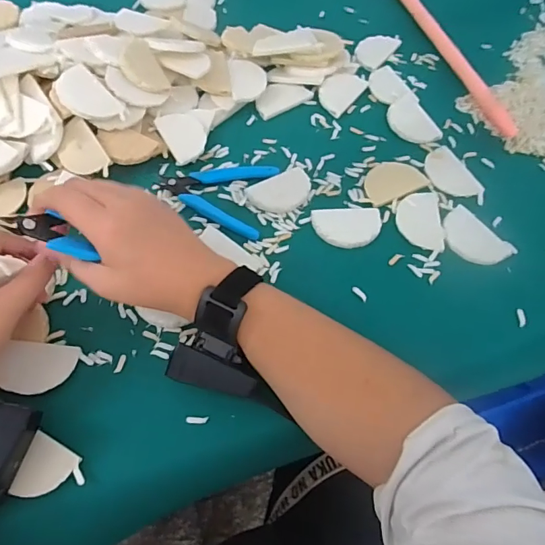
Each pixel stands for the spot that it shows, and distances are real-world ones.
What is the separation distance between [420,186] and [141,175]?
0.292 m

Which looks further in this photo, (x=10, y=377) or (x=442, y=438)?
(x=10, y=377)

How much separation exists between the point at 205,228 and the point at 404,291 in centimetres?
19.9

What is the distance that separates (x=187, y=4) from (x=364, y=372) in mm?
535

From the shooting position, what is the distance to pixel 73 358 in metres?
0.367

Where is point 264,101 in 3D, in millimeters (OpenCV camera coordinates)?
(-11, -199, 534)

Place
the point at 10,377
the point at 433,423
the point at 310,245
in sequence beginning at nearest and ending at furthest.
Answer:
the point at 433,423 → the point at 10,377 → the point at 310,245

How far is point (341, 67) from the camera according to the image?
0.554m

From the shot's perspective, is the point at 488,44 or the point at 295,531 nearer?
the point at 295,531

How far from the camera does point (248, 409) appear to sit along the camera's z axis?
352 millimetres

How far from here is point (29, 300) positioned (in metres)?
0.336

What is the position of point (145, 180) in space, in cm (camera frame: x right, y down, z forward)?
(-13.3, -9.5, 46.6)

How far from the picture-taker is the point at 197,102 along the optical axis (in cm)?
52.6

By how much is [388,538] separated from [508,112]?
46.8 cm

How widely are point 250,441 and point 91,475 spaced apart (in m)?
0.122

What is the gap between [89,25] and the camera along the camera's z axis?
1.848 feet

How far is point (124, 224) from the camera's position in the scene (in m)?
0.304

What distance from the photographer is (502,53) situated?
0.600 meters

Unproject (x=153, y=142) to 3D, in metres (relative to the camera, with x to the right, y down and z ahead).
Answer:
(-0.128, -0.138, 0.480)

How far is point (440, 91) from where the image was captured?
1.849 ft

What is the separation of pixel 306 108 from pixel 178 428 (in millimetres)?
384

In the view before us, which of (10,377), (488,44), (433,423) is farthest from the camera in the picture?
(488,44)

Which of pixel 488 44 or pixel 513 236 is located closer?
pixel 513 236
